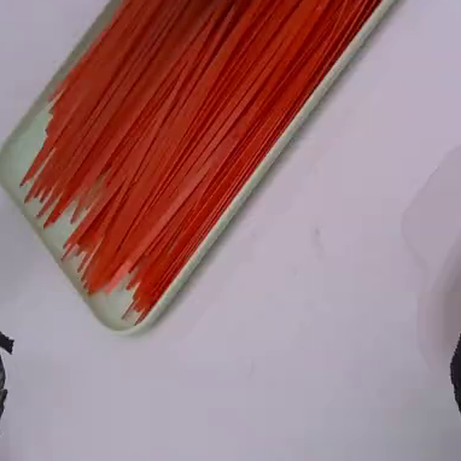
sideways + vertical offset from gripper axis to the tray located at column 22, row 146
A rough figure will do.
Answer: 20 cm left / 9 cm down
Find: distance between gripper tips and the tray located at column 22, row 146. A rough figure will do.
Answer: Around 41 cm
